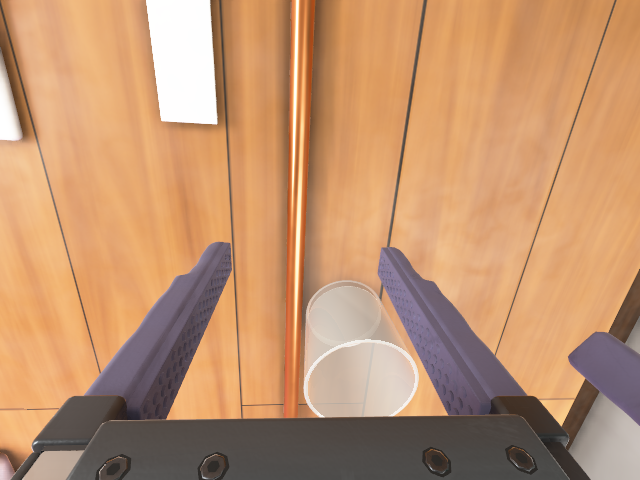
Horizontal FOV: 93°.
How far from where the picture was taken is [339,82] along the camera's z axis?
22.7cm

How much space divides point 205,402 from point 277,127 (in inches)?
11.77

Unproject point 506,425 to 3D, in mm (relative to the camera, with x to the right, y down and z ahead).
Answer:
(36, 36, 59)

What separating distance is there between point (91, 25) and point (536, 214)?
0.379m

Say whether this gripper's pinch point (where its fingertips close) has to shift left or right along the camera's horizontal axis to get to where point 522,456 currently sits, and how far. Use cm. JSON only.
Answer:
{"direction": "right", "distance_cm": 4.3}

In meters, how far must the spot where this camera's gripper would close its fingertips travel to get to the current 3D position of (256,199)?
0.108

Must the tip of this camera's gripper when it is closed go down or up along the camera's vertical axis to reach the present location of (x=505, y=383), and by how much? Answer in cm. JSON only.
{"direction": "down", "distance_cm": 2.8}

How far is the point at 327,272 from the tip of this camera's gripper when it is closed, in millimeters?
120

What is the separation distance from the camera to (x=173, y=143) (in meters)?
0.235

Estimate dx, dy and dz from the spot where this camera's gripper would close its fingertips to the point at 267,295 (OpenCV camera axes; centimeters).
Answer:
(-4.3, 4.3, 12.2)

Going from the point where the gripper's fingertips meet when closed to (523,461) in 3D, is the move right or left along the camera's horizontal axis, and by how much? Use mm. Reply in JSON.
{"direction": "right", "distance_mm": 42}

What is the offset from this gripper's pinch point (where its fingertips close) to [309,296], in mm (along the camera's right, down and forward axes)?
(-3, 44, 126)

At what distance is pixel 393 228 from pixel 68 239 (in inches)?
10.99

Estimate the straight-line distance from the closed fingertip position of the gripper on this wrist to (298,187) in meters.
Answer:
0.087

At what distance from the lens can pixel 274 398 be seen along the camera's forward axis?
34.0 centimetres

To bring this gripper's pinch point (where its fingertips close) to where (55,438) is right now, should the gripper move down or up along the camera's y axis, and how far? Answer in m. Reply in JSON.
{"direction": "down", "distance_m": 0.028}

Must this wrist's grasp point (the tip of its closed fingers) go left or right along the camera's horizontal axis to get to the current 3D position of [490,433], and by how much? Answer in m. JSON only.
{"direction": "right", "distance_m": 0.039}

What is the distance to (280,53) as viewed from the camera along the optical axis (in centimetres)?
21.7

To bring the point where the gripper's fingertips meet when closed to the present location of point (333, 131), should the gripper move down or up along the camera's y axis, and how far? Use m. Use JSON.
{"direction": "up", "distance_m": 0.096}

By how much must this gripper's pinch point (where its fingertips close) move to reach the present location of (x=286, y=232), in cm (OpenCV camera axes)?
(-2.2, -1.7, 10.0)
